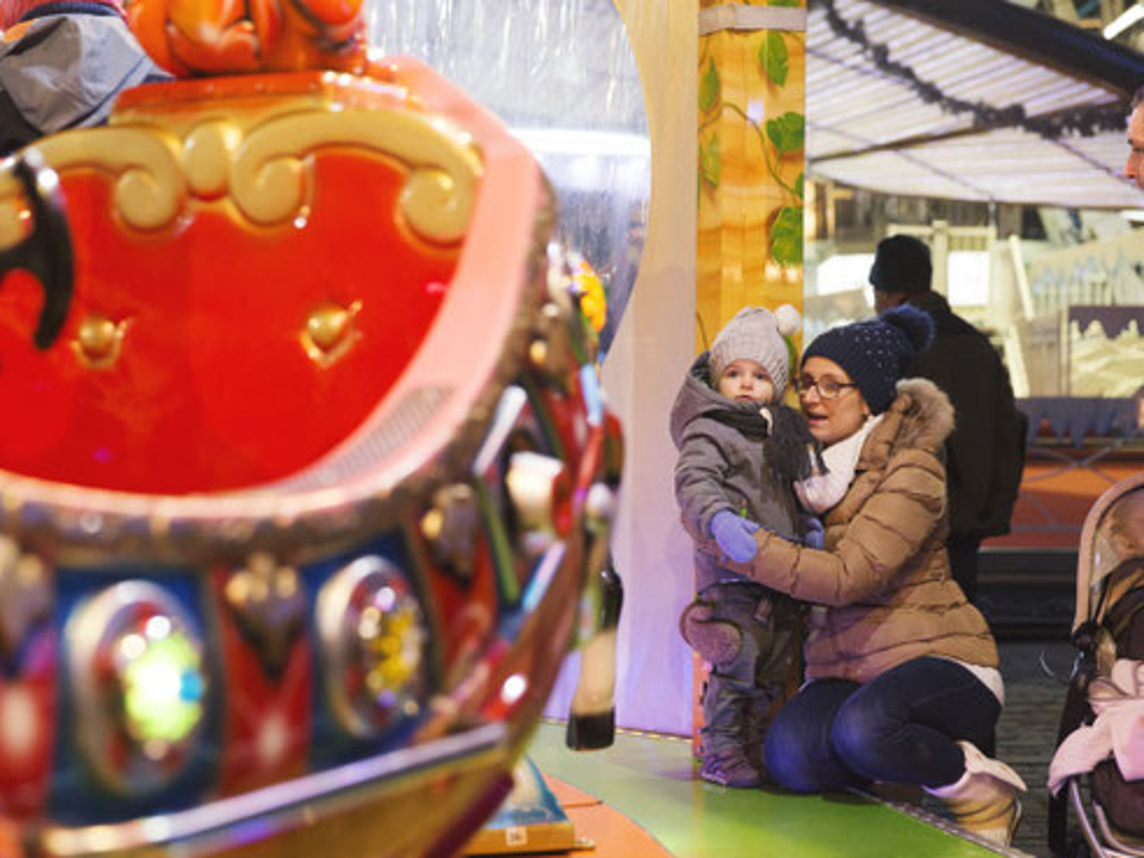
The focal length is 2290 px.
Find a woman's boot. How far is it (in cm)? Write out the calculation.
Pixel: (984, 796)
Opposite edges: (959, 742), (1007, 842)
Apparent span = √((1007 − 959)² + (842 − 742)²) = 111 px
Physical span ≈ 22.0 cm
Depth = focal length × physical span ÷ apparent span = 2290 × 22.0 ÷ 111 = 453.9 cm
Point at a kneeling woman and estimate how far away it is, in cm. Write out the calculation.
Pixel: (884, 591)
Opposite edges: (852, 326), (907, 782)
Apparent span = √((907 − 852)² + (782 − 326)²) = 459 px
Physical span ≈ 94.9 cm
Depth = focal length × physical span ÷ apparent span = 2290 × 94.9 ÷ 459 = 473.5 cm
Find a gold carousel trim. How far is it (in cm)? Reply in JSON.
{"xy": [252, 170], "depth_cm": 270.0}
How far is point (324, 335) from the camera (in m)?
2.728
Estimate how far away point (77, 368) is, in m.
2.750
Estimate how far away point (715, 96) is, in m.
5.118
